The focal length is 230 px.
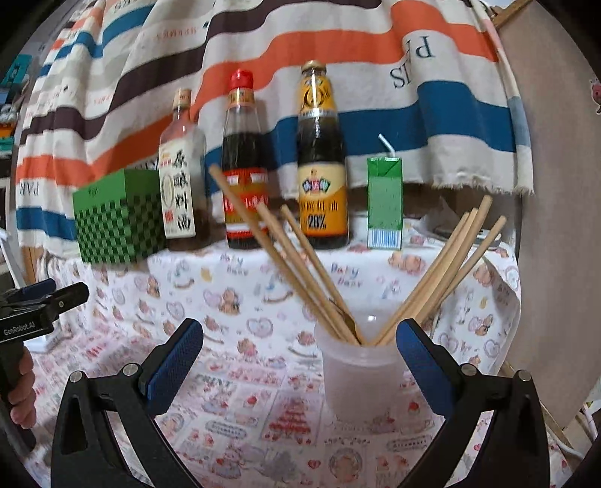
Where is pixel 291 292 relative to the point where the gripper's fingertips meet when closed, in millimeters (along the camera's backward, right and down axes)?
(-141, -12, 10)

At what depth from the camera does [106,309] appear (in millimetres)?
324

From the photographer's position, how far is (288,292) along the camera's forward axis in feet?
0.889

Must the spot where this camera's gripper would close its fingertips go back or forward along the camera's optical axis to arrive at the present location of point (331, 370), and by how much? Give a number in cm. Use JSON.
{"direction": "forward", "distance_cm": 5.4}

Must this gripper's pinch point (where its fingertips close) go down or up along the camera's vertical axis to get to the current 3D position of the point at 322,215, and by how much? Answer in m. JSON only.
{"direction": "up", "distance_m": 0.079}

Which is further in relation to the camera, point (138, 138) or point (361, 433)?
point (138, 138)

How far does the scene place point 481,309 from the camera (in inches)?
9.64

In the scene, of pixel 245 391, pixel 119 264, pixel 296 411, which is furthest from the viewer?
pixel 119 264

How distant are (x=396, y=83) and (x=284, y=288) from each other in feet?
1.076

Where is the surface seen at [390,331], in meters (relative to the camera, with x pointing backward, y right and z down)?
(-0.195, 0.084, 0.073)

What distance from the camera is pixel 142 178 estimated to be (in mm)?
267

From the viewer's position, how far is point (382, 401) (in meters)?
0.180

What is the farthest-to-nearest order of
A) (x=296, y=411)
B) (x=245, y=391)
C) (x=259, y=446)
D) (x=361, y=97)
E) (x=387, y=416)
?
(x=361, y=97) → (x=245, y=391) → (x=296, y=411) → (x=387, y=416) → (x=259, y=446)

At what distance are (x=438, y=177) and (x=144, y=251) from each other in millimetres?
386

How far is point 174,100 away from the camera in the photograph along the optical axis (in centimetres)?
25.8

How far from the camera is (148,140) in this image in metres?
0.332

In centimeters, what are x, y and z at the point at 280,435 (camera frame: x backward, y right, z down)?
(-16.9, -1.9, 17.3)

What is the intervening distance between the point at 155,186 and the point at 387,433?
437mm

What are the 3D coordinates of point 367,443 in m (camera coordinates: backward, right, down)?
(-0.151, 0.061, 0.174)

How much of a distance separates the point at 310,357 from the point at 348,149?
290 millimetres

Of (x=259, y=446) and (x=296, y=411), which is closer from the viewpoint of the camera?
(x=259, y=446)

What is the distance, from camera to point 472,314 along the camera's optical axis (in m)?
0.248

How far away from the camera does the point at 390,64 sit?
0.770 ft

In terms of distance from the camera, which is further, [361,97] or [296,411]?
[361,97]

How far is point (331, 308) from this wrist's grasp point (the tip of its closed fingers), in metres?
0.070

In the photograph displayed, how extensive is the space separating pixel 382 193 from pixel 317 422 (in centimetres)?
25.5

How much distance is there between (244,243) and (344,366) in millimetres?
194
